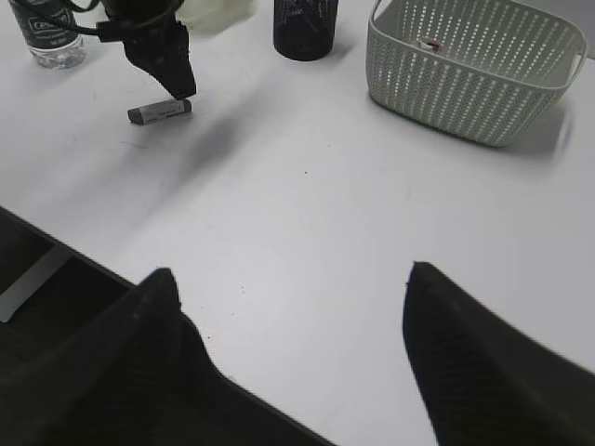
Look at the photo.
How far into the scene is the basket near <474, 73>, counting from the camera (inches)? Return JSON.
Answer:
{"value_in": 16.6}
Which object, the spot at pixel <499, 182> or the spot at pixel <337, 27>, has more distance to the camera? Return JSON.
Answer:
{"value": "spot at pixel <337, 27>"}
the depth at the spot at pixel <88, 310> (inches)? Return JSON.
Answer:
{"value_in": 40.9}
Does the gap between the lens and the spot at pixel <556, 305> exceed 31 inches? Return JSON.
Answer:
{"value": false}
